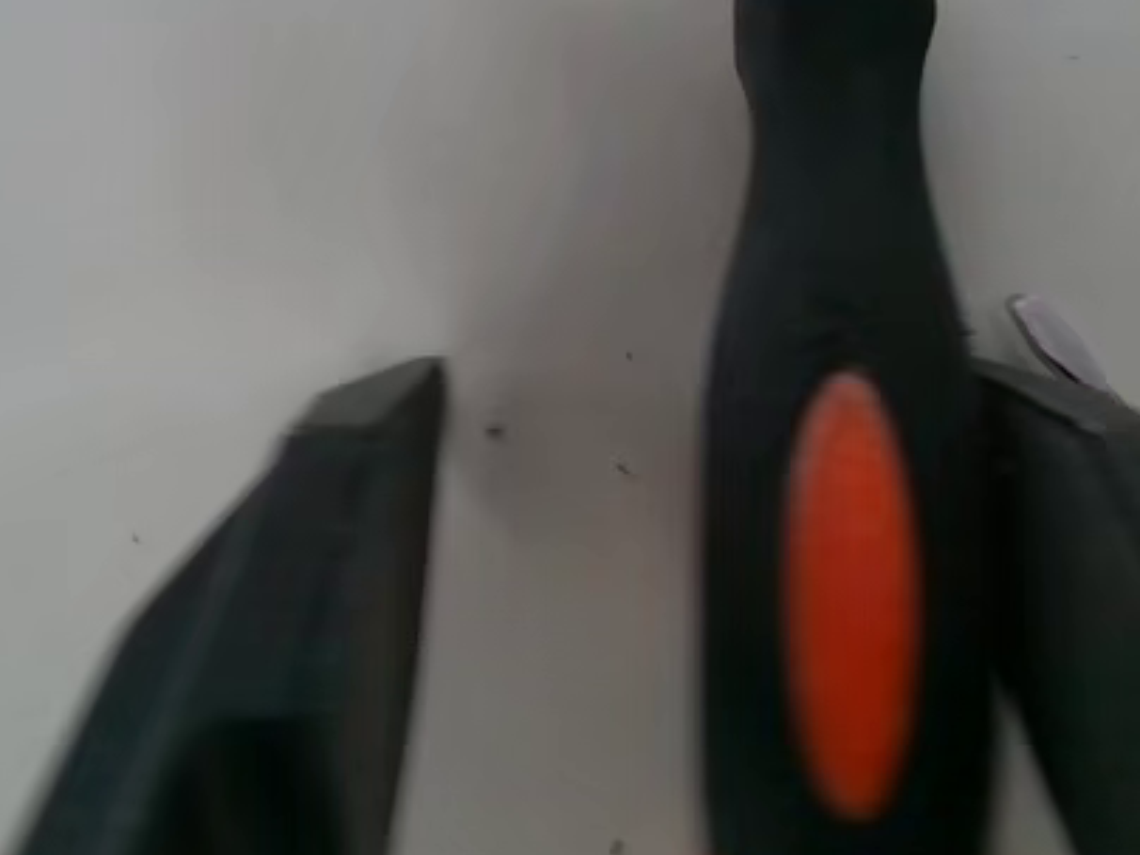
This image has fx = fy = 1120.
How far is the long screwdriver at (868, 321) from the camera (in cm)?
8.9
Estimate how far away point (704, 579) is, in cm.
9.0
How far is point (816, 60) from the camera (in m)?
0.091
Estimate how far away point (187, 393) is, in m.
0.102
